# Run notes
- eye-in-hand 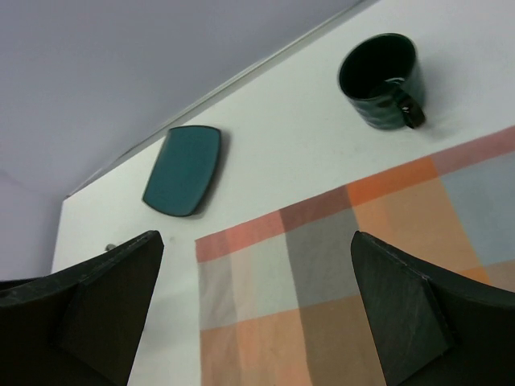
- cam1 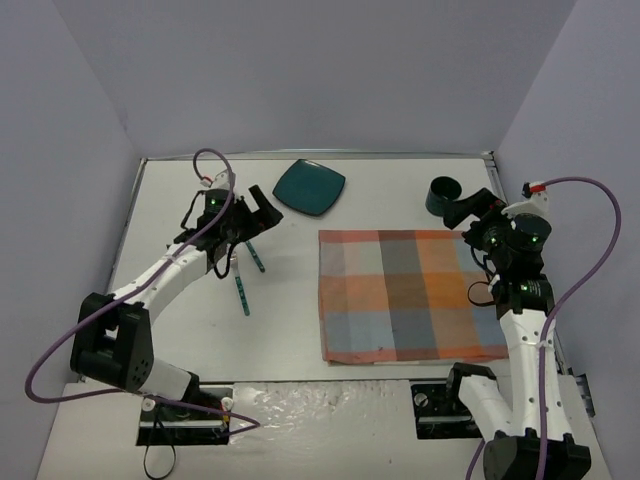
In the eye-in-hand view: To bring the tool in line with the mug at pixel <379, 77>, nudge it right.
